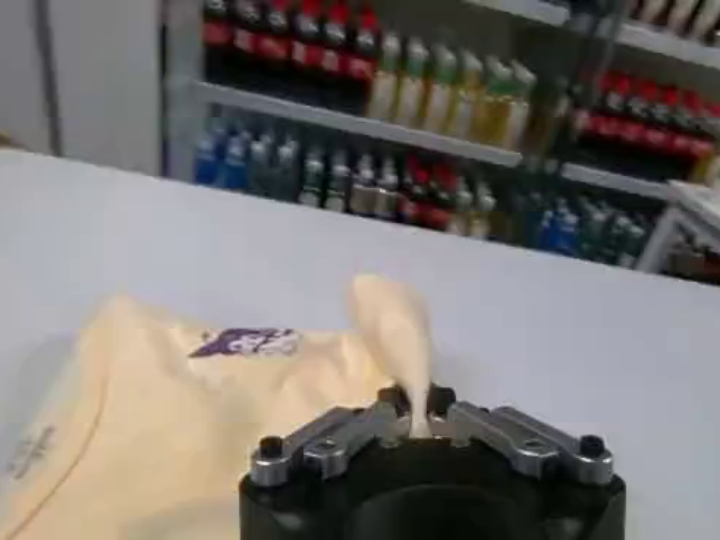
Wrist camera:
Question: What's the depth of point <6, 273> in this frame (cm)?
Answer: 37.7 centimetres

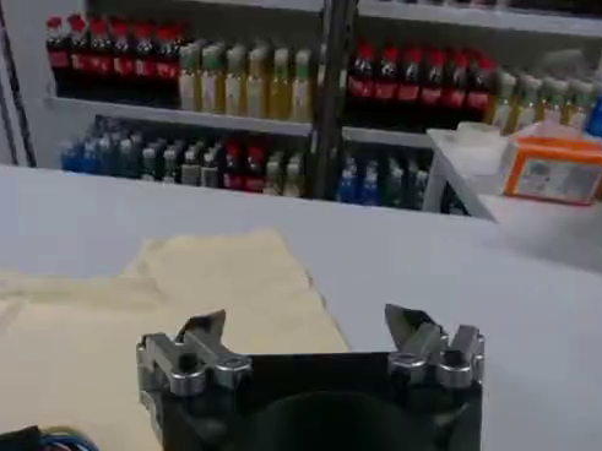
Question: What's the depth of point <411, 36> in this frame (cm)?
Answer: 141.3 centimetres

